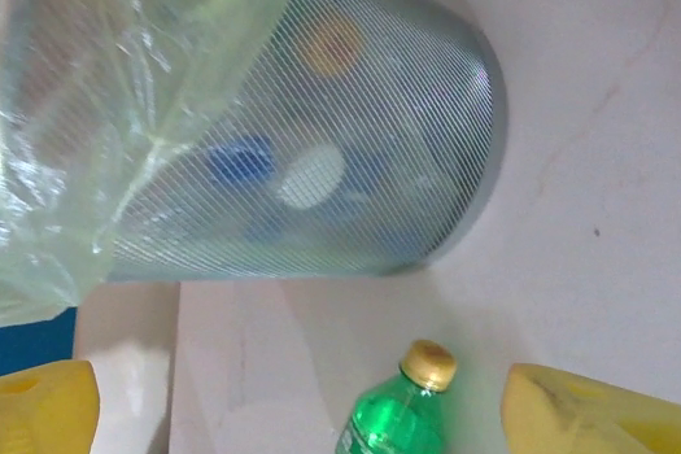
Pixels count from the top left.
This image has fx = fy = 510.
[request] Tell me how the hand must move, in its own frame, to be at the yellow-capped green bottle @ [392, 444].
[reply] 5.7 centimetres to the right; 19.5 centimetres down; 14.1 centimetres forward
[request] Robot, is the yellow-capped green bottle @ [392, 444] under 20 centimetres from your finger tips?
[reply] No
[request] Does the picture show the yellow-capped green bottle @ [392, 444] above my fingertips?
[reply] No
